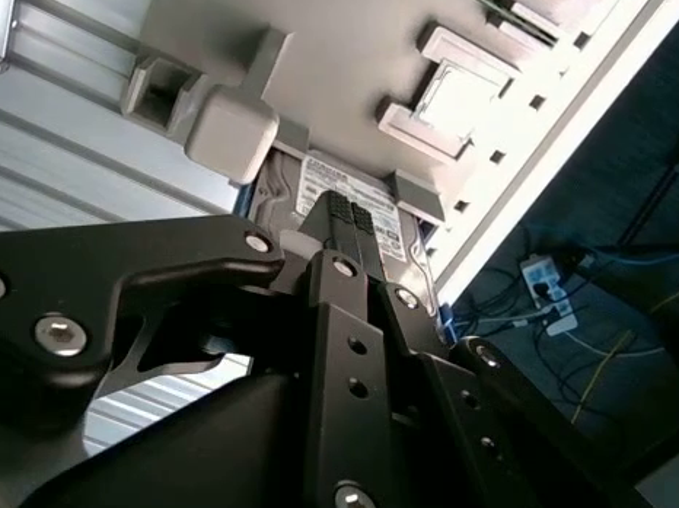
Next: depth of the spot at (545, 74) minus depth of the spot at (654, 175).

-922 mm

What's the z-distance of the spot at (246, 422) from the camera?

77 mm

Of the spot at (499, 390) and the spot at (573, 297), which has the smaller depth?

The spot at (499, 390)

